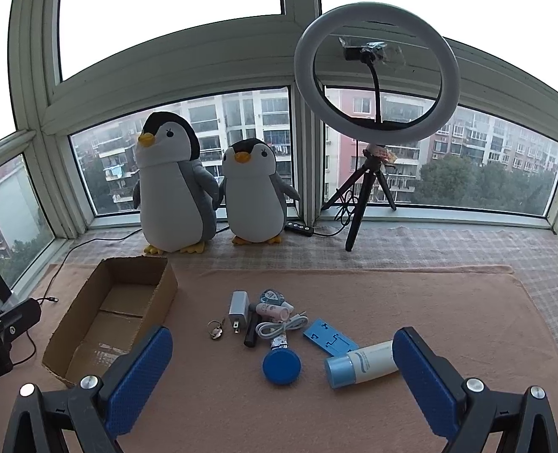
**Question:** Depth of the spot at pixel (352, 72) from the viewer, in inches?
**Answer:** 16.0

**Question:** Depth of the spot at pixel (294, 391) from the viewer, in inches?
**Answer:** 11.0

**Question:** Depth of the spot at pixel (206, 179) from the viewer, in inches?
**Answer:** 20.1

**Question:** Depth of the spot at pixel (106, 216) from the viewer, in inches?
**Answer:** 27.3

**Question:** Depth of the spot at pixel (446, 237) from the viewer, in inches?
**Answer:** 21.1

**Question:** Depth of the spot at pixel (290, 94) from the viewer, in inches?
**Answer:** 19.4

